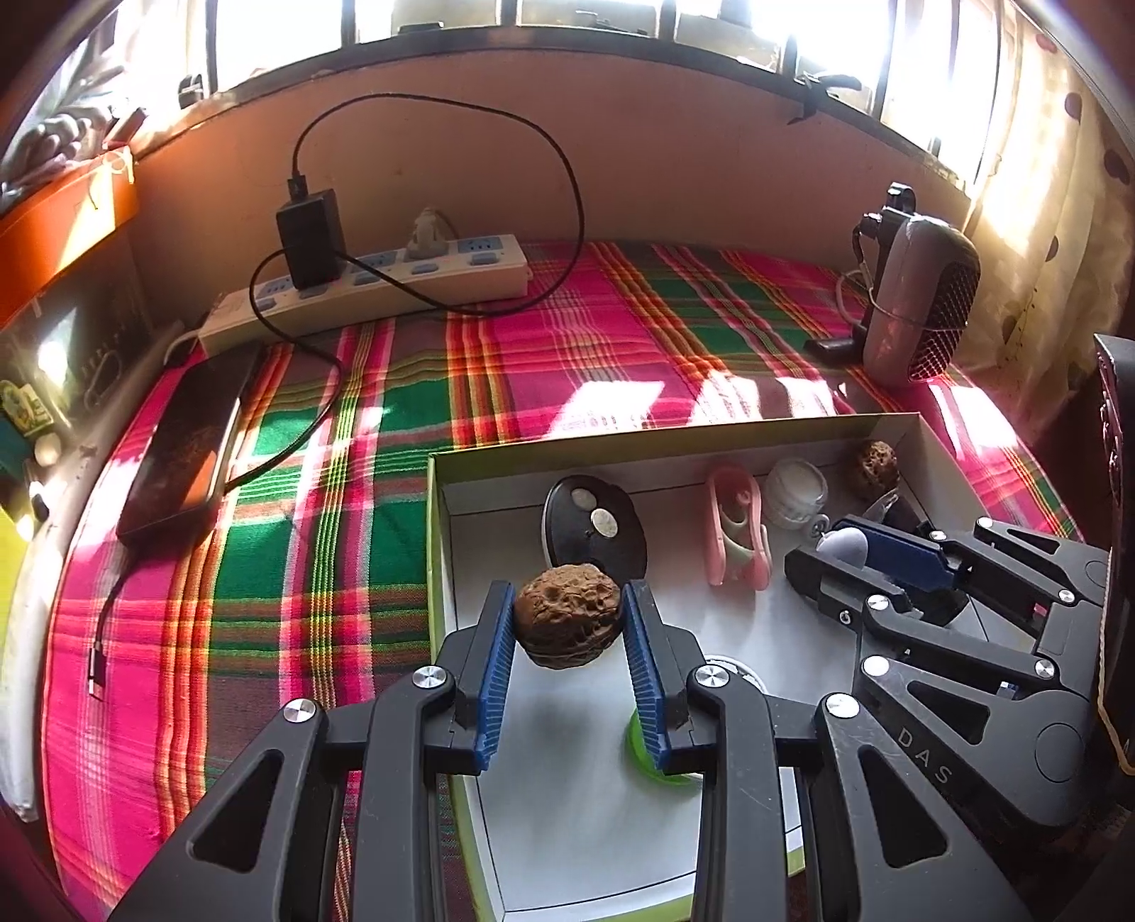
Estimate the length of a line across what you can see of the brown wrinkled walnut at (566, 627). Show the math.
True size: about 2.7 cm
Edge pixels: (563, 565), (569, 667)
Size in the image = sqrt((569 - 563)^2 + (667 - 565)^2) = 102 px
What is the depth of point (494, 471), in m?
0.148
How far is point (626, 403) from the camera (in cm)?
21.2
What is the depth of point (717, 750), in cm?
6.1
